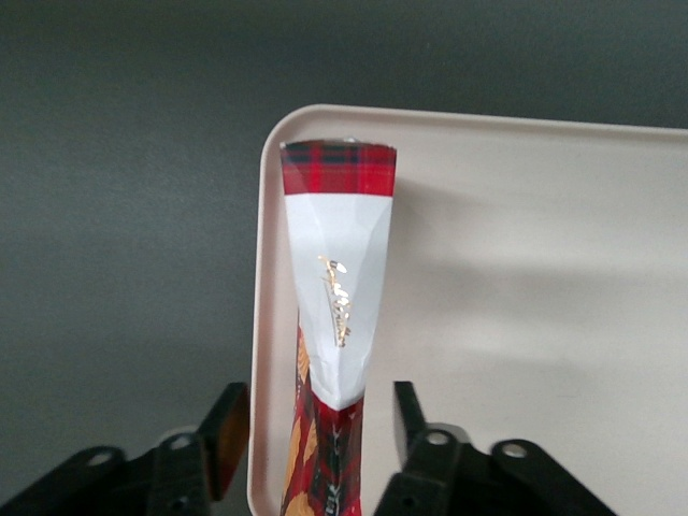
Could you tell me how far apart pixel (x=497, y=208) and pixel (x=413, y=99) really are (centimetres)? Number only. 8.1
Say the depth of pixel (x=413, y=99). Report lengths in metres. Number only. 0.243
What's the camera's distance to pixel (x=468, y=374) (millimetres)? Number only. 257
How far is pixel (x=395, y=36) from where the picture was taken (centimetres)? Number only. 24.1
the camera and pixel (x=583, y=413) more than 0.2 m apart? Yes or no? Yes.
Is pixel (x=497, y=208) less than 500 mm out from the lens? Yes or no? Yes.
